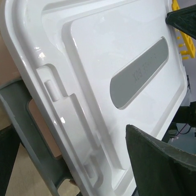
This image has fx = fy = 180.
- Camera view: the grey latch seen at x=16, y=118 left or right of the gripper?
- left
